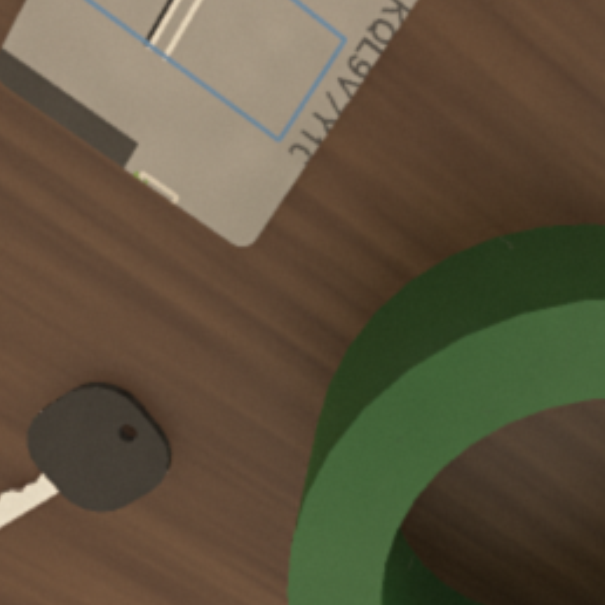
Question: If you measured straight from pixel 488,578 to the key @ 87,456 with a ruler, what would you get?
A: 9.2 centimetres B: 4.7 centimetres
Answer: A

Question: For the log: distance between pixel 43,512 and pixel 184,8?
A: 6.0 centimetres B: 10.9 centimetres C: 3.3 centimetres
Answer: B

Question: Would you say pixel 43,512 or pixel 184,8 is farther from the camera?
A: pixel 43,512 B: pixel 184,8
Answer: A

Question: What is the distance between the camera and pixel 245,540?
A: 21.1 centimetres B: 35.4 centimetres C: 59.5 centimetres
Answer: A

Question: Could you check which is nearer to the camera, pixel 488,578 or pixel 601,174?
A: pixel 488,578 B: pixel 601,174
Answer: B

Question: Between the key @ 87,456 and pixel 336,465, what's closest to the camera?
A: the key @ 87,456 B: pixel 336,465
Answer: B

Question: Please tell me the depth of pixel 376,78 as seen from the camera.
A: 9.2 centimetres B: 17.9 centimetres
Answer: B

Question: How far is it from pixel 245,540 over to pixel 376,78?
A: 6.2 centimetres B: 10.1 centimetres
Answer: B

